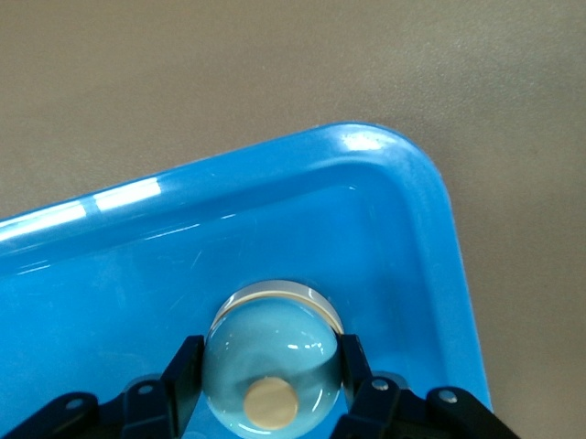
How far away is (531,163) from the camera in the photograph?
15.0cm

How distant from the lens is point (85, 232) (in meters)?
0.131

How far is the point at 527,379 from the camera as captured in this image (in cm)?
16.7

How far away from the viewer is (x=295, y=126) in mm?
152

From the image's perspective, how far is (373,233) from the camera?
6.09 inches

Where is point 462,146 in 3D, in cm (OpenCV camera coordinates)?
(7.2, -3.2, 15.1)

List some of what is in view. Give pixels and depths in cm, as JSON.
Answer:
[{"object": "pale blue bell", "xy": [272, 351], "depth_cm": 12.5}]

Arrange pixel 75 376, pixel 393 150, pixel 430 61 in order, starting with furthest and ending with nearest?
pixel 75 376 > pixel 430 61 > pixel 393 150

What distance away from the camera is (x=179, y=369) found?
12.6 cm

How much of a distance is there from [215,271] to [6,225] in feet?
0.261

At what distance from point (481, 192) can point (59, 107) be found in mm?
189

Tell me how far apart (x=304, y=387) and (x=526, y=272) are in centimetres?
11.2

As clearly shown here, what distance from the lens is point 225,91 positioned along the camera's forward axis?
0.151m

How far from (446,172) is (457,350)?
2.87 inches

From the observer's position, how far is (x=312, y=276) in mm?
160

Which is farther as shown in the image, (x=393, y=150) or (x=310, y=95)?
(x=310, y=95)

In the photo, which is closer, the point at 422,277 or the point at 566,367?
the point at 422,277

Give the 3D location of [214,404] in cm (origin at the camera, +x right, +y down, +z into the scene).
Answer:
(-3.0, 6.8, 13.0)
